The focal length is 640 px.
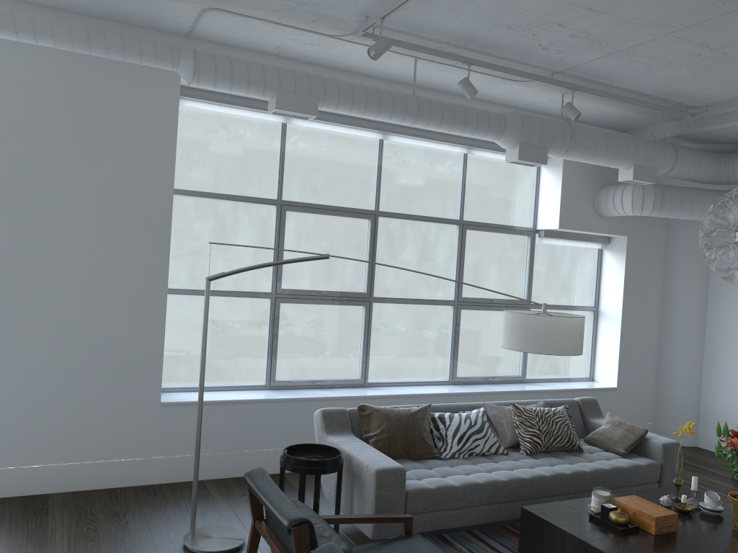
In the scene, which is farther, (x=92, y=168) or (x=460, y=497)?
(x=92, y=168)

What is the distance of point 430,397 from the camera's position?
5624 millimetres

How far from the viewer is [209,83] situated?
159 inches

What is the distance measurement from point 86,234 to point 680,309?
5.78m

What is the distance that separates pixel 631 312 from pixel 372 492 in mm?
4227

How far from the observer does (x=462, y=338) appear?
2563cm

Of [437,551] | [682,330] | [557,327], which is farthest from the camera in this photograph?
[682,330]

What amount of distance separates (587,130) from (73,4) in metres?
3.97

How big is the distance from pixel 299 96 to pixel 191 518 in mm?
2726

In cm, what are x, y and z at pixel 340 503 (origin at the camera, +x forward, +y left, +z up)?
(379, 17, -135)

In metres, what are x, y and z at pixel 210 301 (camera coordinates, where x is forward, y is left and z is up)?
(18.79, 4.65, -0.73)

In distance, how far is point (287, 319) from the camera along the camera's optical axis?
20.5 meters

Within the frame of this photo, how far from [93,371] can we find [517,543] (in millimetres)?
3024

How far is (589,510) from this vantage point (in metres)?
3.51

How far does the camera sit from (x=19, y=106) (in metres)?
4.14

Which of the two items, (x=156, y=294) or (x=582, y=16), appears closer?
(x=582, y=16)

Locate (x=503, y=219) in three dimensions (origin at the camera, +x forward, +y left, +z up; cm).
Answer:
(2699, -568, 239)

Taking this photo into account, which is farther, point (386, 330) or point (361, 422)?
point (386, 330)

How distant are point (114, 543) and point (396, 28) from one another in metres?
3.57

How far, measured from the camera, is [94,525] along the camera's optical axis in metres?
3.83

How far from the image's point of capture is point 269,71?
4150 mm

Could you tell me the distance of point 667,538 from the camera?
3180 mm

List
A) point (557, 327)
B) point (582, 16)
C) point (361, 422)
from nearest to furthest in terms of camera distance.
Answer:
point (557, 327) → point (582, 16) → point (361, 422)
